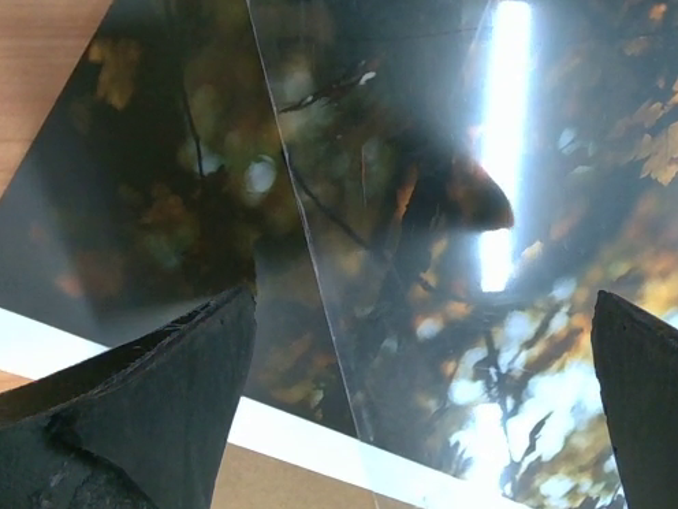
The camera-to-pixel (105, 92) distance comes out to 13.9 cm.
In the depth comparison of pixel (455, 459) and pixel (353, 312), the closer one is pixel (353, 312).
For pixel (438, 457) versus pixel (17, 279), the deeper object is pixel (438, 457).
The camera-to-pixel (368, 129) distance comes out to 15.0 cm.
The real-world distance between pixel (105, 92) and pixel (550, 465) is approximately 18.8 cm.
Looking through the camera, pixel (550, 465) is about 21.2 cm away.
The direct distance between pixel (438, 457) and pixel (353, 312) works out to 6.8 cm.
